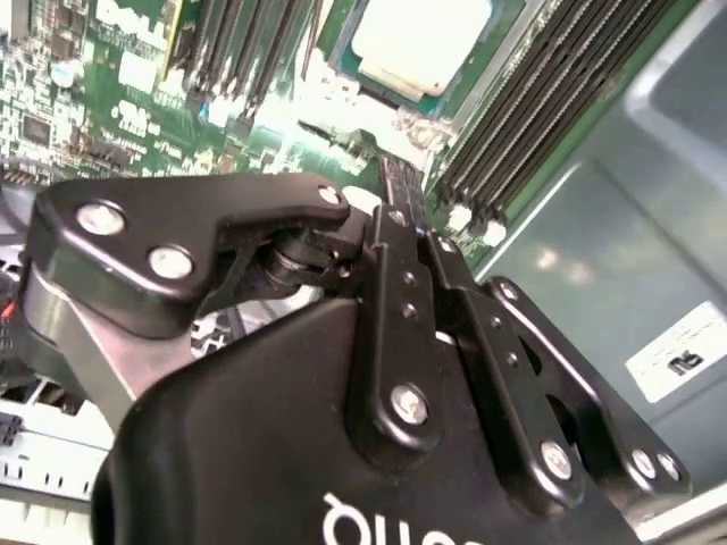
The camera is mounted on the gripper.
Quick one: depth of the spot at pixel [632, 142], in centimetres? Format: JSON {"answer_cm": 17.8}
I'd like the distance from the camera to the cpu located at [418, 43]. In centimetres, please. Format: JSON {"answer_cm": 17.2}
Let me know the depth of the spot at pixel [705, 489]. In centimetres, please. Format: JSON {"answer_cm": 10.9}
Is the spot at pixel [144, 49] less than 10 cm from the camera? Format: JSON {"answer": false}
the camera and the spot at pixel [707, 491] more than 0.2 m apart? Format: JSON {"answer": false}
